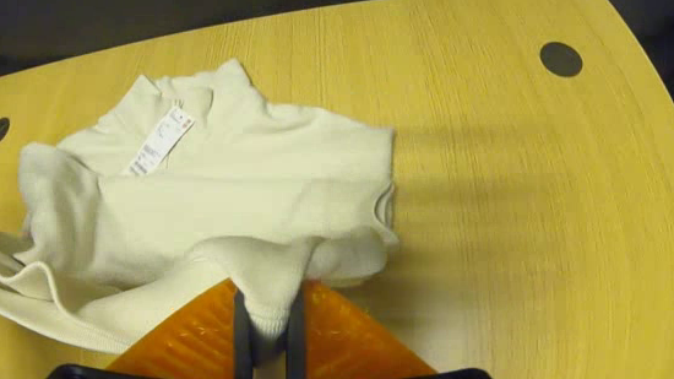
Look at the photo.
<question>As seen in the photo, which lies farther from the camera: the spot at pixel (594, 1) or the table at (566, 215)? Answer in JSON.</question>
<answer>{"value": "spot at pixel (594, 1)"}</answer>
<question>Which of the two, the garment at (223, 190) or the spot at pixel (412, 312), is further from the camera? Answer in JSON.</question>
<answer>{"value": "garment at (223, 190)"}</answer>
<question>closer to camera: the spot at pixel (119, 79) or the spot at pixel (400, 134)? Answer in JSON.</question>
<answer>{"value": "spot at pixel (400, 134)"}</answer>
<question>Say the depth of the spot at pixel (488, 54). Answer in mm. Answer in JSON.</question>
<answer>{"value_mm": 468}</answer>
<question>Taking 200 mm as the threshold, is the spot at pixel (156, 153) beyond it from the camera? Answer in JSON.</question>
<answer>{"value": true}</answer>
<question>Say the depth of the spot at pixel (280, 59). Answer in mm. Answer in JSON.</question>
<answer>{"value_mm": 504}</answer>
